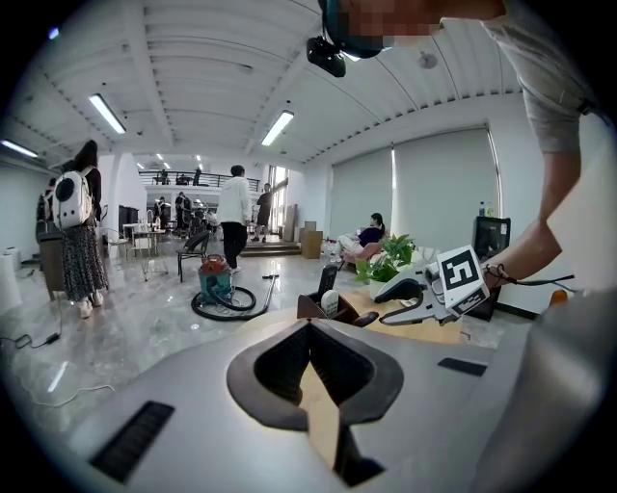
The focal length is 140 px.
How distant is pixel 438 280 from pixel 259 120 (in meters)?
3.295

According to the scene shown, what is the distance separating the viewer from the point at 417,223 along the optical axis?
82.85 inches

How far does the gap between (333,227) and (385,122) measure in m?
2.657

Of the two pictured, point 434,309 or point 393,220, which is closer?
point 434,309

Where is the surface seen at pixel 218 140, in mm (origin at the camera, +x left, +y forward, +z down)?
(2148, 2727, -2638)

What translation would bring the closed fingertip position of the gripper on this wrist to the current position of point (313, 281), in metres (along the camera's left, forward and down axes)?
(-0.097, 2.022, 0.448)

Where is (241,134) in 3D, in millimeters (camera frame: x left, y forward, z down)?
(1485, 2648, -2603)

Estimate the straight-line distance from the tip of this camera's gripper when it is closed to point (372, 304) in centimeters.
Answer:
56.5

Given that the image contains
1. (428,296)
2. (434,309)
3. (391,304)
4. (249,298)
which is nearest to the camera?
(434,309)

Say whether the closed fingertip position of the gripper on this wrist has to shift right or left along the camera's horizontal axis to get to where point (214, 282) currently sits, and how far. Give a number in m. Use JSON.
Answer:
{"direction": "left", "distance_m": 0.833}

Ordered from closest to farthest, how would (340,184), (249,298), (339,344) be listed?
(339,344)
(249,298)
(340,184)

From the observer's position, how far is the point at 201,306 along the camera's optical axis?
112.1cm

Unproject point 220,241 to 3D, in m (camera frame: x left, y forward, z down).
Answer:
(2.472, 3.805, -0.200)

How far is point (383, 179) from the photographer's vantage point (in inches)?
100.66

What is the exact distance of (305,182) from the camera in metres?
4.406

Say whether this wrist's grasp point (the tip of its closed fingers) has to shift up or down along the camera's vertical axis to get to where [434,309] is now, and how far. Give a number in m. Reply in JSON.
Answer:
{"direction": "down", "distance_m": 0.046}

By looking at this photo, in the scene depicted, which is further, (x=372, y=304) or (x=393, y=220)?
(x=393, y=220)

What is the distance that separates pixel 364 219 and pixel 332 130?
2.048 m

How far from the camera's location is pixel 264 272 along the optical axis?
2336mm

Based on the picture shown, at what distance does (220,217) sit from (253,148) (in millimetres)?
2718

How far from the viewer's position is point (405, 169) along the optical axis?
216.9 cm

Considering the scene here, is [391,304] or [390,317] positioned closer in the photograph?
[390,317]

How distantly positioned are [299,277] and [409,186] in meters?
2.496

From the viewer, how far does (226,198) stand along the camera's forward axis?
1.825 metres

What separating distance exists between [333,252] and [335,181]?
6.428ft

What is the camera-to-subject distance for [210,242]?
3.570 m

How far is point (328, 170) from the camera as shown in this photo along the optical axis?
3618 mm
